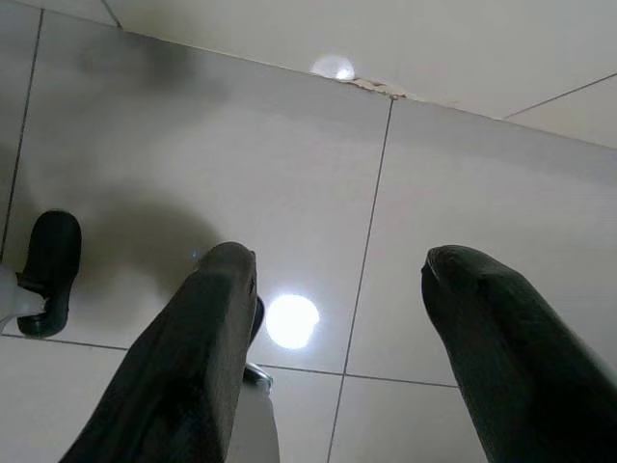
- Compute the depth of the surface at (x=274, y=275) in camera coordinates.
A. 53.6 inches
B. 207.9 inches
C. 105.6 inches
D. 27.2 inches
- D
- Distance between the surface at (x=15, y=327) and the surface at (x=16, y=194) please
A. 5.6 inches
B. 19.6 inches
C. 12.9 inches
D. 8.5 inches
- D
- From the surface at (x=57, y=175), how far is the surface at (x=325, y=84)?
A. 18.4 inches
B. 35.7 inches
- A
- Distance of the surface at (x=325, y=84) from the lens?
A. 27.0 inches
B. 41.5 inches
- A
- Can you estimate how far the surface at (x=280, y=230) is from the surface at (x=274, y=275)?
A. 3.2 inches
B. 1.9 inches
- A
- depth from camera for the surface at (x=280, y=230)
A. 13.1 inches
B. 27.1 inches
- B
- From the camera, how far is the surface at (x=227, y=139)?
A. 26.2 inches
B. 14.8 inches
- A
